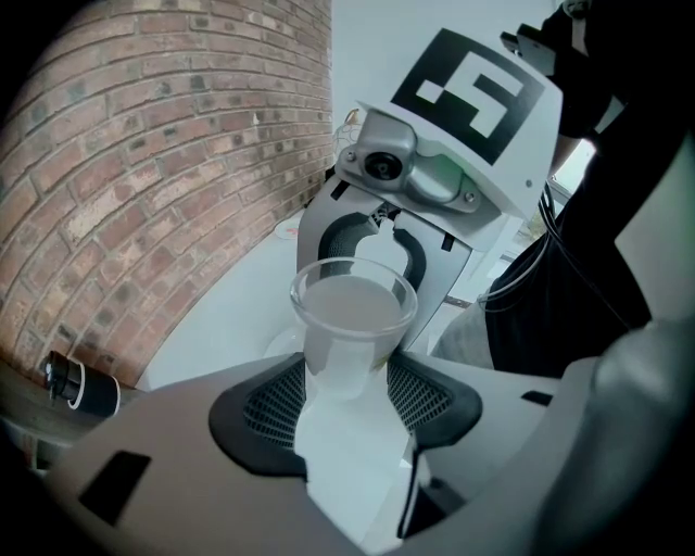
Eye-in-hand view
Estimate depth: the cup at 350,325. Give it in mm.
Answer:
That's 71 mm.
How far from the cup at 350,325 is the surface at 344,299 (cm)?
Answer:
It's about 1.5 cm.
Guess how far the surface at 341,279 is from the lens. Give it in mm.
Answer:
92 mm.
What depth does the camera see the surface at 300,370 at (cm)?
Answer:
Depth: 8.4 cm.
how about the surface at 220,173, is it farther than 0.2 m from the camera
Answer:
Yep
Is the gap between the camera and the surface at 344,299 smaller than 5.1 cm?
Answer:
Nope
